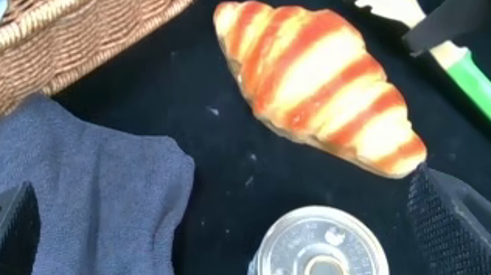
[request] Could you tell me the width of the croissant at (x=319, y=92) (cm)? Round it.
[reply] 7 cm, roughly.
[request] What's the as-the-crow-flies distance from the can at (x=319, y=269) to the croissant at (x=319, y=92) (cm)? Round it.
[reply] Close to 10 cm.
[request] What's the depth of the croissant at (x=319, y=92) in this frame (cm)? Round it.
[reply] About 28 cm from the camera.
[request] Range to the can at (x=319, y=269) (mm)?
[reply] I'd say 249 mm.
